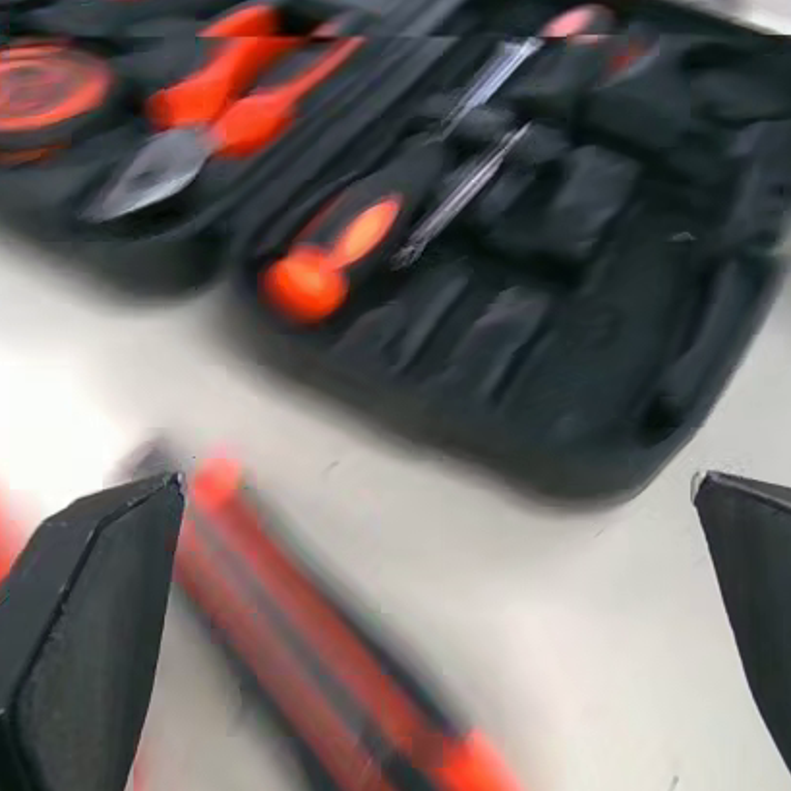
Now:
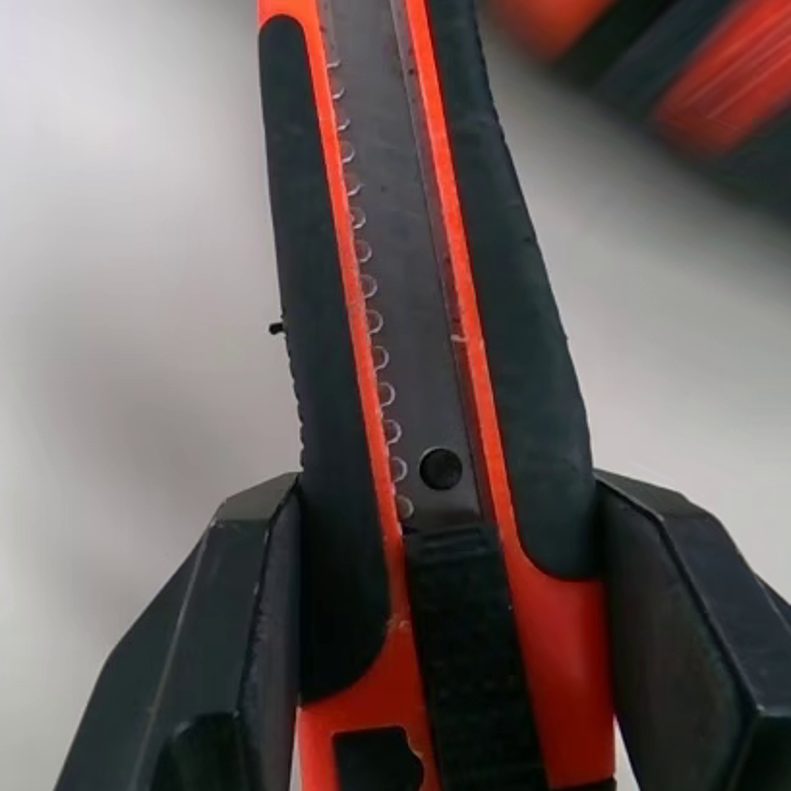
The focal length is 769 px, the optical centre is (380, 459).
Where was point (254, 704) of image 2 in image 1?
on the gripper
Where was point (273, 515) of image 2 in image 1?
on the gripper
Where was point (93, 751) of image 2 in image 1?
on the gripper
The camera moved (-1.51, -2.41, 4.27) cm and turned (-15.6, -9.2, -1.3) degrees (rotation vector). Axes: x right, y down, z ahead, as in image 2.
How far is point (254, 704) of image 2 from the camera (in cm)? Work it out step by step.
Match in image 1: it moves with the camera, so can't triangulate
Depth ≈ 6.2 cm
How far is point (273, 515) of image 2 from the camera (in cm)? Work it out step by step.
Match in image 1: it moves with the camera, so can't triangulate
Depth ≈ 8.1 cm
